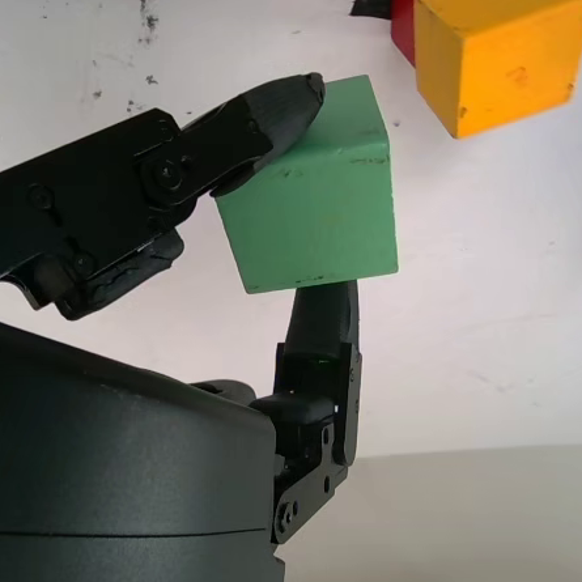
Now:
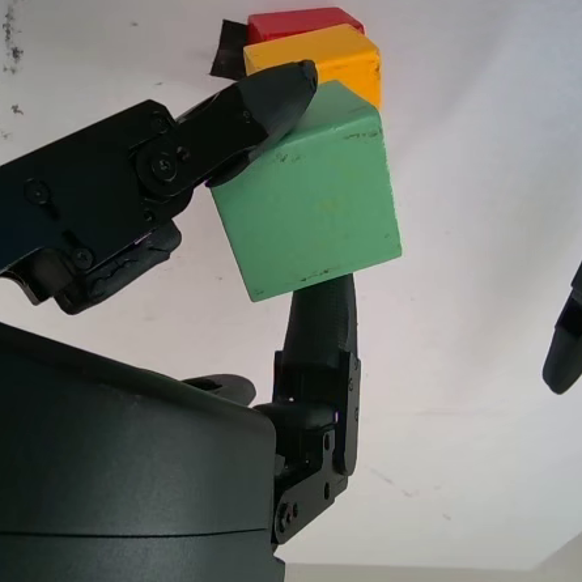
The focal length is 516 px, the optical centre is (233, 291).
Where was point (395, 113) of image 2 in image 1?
hidden
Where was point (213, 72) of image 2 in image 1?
[354, 12]
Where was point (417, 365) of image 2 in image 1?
[527, 276]
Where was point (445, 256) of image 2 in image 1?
[572, 171]
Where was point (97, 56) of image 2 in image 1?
[234, 13]
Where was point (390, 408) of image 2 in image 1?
[494, 317]
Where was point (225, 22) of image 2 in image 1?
out of view
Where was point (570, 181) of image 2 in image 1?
out of view
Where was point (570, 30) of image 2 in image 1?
out of view
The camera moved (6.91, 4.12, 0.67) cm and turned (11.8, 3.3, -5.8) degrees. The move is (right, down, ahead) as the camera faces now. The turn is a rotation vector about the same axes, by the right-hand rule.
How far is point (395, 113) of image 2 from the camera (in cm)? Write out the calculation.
Match in image 1: hidden, so can't triangulate
Estimated depth ≈ 30.9 cm
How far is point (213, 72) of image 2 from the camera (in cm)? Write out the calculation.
Match in image 1: (354, 12)
Lens distortion: small
Corrected for the turn = (354, 12) rotated by (-11.8, -3.3, 5.8) degrees = (335, 150)
Parallax in x = 335 - 213 = 122 px
Pixels from centre = 335 - 233 = 102 px
Depth = (focal length * move right - pixels from centre * move ahead) / parallax = (516 * 6.91 - 102 * 0.67) / 122 = (3565.56 - 68.34) / 122 = 3497.22 / 122 = 28.7 cm
